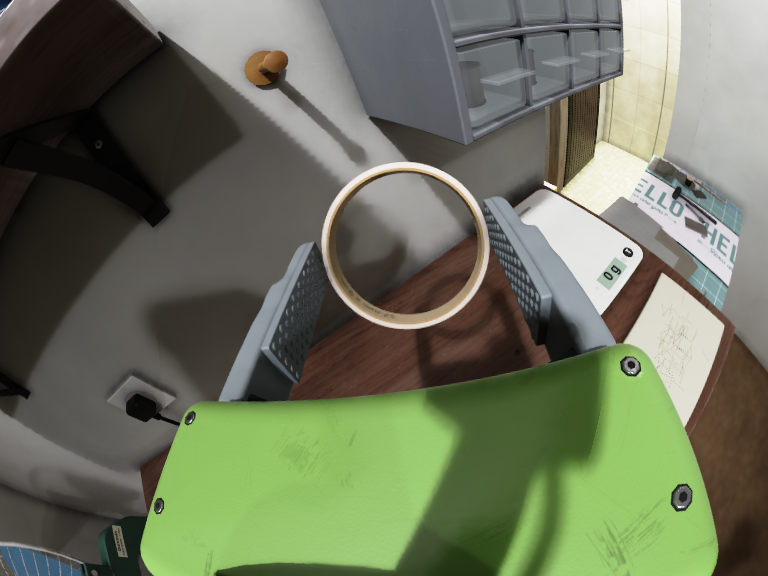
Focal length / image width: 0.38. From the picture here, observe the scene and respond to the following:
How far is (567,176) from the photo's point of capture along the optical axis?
1.454 m

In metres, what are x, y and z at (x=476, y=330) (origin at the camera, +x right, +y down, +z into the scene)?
(0.119, 0.055, 0.360)

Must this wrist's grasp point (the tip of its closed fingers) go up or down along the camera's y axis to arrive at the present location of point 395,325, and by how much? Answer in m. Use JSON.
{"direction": "down", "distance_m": 0.046}

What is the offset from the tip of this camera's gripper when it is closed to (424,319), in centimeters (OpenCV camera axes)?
(1.2, 4.3, 0.4)

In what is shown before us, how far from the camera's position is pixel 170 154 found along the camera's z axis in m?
0.183

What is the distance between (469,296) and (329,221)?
0.079 meters

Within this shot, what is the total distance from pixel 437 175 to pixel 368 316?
0.258 ft

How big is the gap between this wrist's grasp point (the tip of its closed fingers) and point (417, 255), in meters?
0.287

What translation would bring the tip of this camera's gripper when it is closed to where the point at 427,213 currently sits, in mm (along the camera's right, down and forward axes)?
(51, -75, 242)

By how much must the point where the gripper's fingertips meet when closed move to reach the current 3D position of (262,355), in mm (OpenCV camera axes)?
(-49, 49, -53)

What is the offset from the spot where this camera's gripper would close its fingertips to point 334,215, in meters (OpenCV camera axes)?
(-0.033, -0.009, -0.004)

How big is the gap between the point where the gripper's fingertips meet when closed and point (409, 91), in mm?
117

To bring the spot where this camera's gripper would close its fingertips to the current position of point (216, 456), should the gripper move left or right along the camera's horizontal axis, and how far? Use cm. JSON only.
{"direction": "left", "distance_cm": 4.3}

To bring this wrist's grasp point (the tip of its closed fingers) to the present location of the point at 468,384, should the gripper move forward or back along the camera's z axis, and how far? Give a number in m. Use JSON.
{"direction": "back", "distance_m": 0.096}

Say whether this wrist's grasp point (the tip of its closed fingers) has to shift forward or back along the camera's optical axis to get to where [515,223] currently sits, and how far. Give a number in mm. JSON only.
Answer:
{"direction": "back", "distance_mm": 43}

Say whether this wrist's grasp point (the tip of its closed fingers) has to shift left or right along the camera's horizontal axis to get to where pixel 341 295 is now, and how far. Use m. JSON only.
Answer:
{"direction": "left", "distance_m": 0.031}

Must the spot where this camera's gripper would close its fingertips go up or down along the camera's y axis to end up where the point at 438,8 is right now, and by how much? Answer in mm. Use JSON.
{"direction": "up", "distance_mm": 117}

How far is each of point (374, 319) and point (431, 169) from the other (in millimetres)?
80

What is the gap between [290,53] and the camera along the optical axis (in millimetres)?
184

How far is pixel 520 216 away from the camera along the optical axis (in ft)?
1.393
